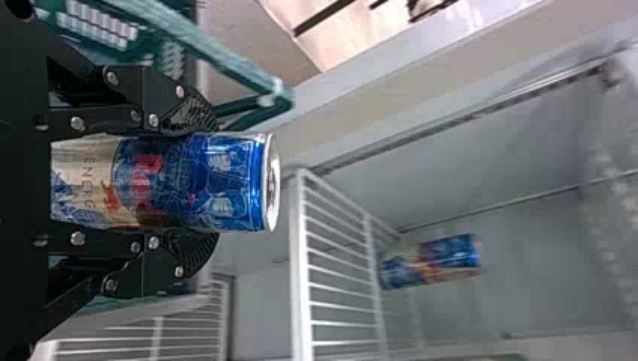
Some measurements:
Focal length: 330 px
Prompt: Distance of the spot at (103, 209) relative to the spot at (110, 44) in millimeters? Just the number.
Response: 217

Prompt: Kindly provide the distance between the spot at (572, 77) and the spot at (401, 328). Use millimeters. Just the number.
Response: 426

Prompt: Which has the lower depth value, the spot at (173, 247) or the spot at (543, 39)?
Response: spot at (173, 247)

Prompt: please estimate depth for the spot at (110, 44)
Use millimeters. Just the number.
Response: 294

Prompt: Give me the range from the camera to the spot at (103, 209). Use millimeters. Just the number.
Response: 152

